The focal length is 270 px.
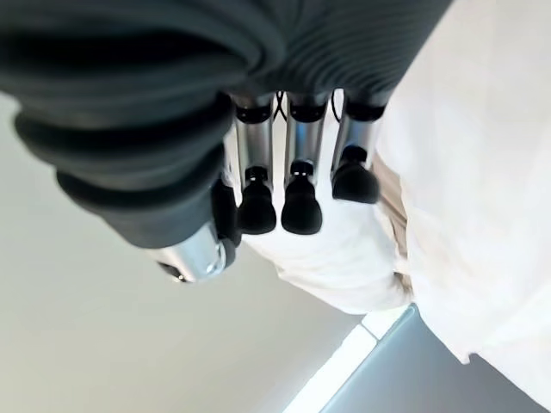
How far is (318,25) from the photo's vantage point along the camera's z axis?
0.193 feet

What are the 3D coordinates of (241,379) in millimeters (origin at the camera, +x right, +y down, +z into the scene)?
(-84, 634, 1085)

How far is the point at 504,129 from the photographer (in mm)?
211

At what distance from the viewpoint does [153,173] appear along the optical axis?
0.207 ft

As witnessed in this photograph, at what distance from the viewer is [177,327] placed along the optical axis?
869 millimetres

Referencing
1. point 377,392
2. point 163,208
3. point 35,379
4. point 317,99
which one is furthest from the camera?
point 377,392

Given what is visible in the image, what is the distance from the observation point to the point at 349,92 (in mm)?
104

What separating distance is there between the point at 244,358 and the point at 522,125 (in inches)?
42.80

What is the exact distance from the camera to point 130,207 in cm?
7.0

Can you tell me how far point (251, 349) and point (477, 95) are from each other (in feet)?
3.506

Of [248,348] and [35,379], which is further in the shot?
[248,348]

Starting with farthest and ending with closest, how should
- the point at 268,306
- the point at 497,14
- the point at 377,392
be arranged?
the point at 377,392
the point at 268,306
the point at 497,14

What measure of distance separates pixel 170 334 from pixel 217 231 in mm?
878

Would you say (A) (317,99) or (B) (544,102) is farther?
(B) (544,102)

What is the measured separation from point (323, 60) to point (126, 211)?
6.4cm

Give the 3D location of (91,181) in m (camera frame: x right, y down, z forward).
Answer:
(-0.040, -0.009, 0.065)

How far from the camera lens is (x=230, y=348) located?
3.304 ft

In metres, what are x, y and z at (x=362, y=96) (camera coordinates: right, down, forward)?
(0.037, -0.046, 0.101)

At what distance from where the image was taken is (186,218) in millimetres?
82

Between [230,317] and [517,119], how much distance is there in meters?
0.925

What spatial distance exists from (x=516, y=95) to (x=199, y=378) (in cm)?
109.4

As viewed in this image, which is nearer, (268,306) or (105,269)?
(105,269)

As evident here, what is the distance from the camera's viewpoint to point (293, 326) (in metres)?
1.158
